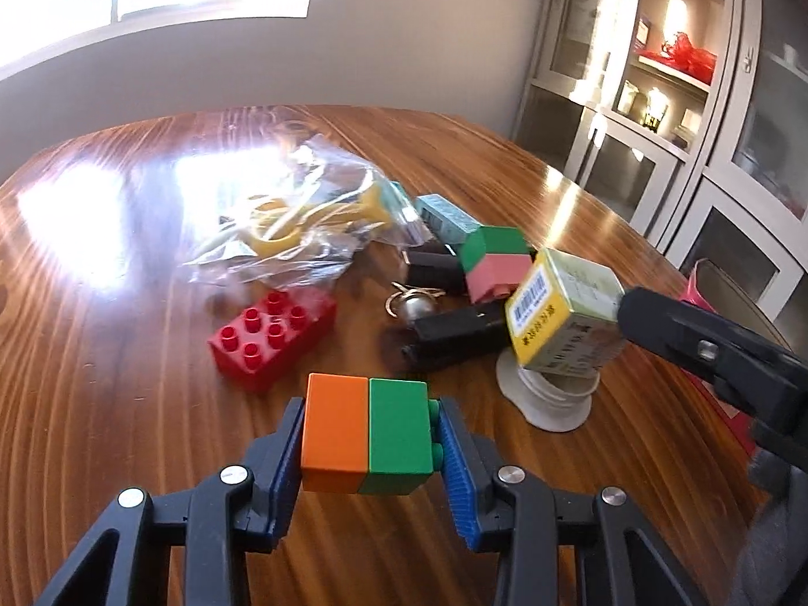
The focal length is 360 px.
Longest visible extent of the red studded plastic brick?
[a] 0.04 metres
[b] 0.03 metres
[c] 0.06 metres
[c] 0.06 metres
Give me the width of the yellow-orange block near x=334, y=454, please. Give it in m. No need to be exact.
0.02 metres
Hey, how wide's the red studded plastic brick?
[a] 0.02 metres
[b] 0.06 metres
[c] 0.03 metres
[c] 0.03 metres
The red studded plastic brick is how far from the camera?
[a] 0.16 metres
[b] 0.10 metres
[a] 0.16 metres
